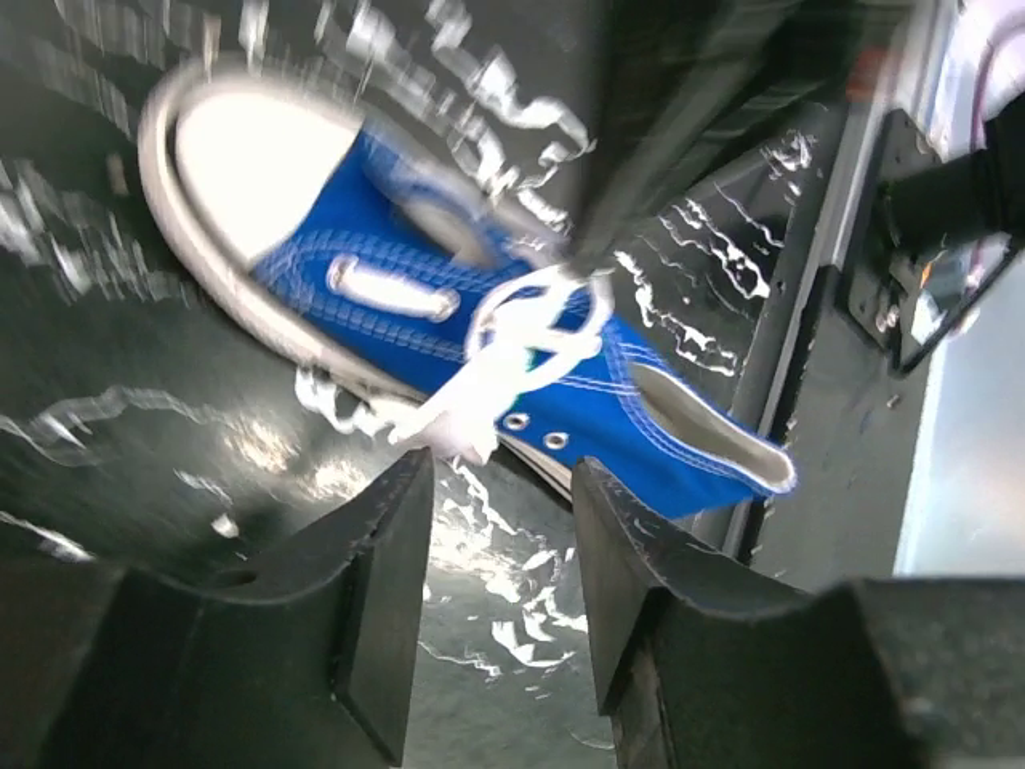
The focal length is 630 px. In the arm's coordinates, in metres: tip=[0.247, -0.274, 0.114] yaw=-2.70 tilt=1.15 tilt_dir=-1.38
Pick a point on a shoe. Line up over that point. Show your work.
Shoe: at (434, 289)
Where the gripper would land: (374, 492)
Gap right in the picture ≈ -0.001 m
Gap up in the picture ≈ 0.063 m
Picture right, in the arm's axes = (cos(yaw), sin(yaw)) = (cos(-2.70), sin(-2.70)) = (-0.904, -0.427)
Picture up, in the arm's axes = (-sin(yaw), cos(yaw)) = (0.427, -0.904)
Move = gap right · picture right + gap up · picture up = -0.001 · (-0.904, -0.427) + 0.063 · (0.427, -0.904) = (0.028, -0.057) m
New position = tip + move = (0.247, -0.274) + (0.028, -0.057) = (0.275, -0.331) m
Distance to move = √(0.028² + (-0.057)²) = 0.064 m
Lined up to begin with (within 0.02 m)? 0.064 ≥ 0.02, so no
